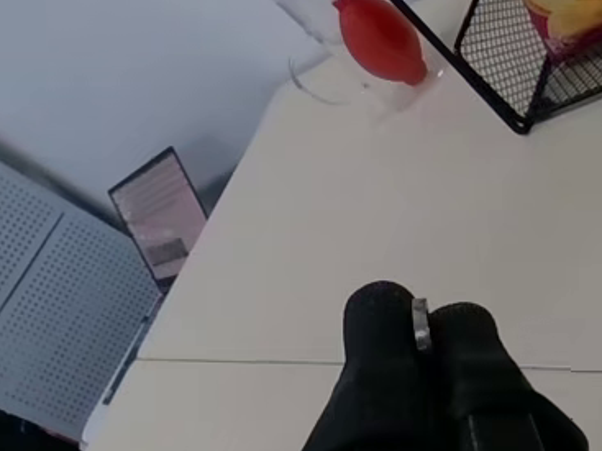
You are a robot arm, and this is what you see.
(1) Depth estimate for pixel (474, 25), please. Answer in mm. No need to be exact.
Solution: 359 mm.
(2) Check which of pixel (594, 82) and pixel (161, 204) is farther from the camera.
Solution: Pixel (161, 204).
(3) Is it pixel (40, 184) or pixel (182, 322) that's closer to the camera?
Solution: Pixel (182, 322).
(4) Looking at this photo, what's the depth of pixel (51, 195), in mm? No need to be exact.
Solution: 1492 mm.
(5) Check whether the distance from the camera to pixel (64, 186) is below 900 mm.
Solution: No.
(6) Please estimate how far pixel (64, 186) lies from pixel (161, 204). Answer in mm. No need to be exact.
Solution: 499 mm.
